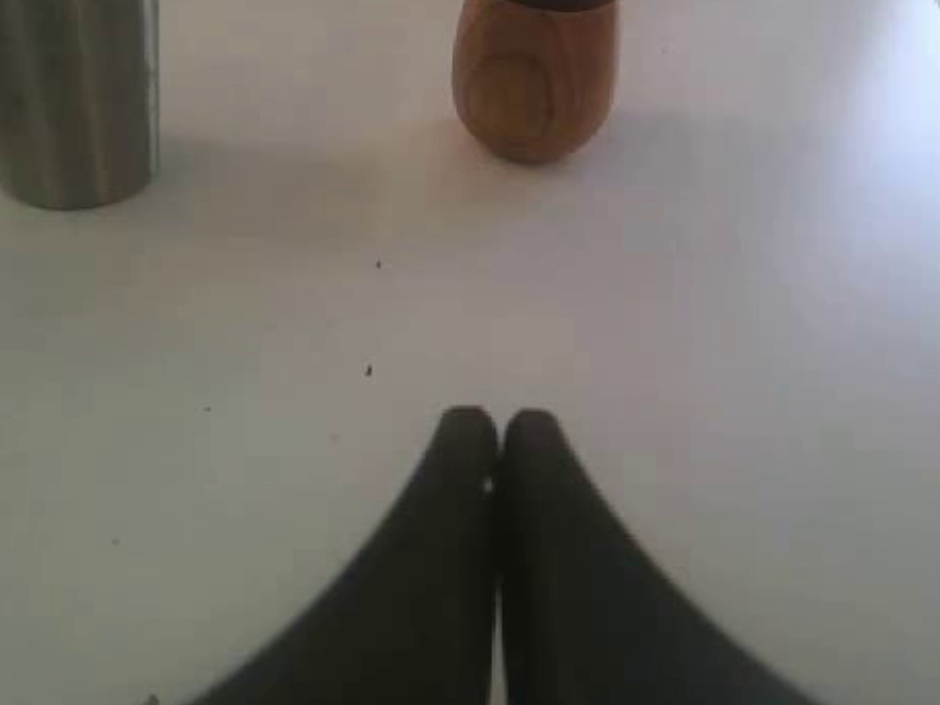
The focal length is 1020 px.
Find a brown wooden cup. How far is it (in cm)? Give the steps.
Pixel: (536, 58)
Edges: (453, 52), (618, 63)
Size in pixels = √((618 − 453)² + (63 − 52)²) = 165 px
Physical size ≈ 7.1 cm
Depth = focal length × physical size / size in pixels = 1020 × 7.1 / 165 = 43.9 cm
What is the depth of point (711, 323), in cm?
39.0
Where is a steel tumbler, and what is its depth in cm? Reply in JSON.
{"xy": [38, 19], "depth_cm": 33.6}
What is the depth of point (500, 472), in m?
0.104
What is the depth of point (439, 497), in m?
0.095
